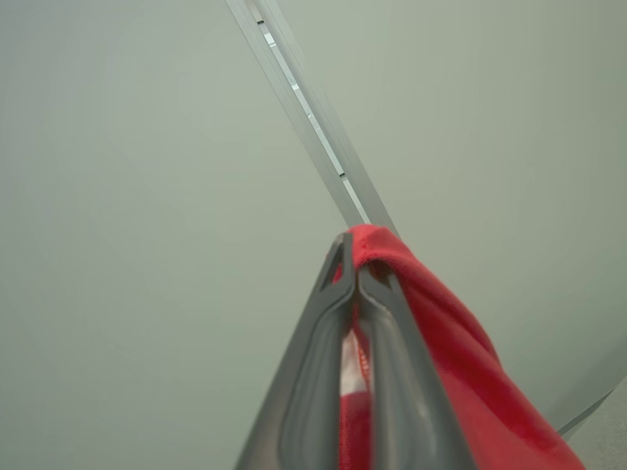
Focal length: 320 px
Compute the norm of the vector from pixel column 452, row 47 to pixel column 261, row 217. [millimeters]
roughly 461 millimeters
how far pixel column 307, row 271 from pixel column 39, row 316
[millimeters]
roughly 414 millimeters
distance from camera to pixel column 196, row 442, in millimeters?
roughly 526 millimeters
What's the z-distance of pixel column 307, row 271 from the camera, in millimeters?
roughly 561 millimeters
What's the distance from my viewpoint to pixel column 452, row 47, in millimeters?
roughly 543 millimeters
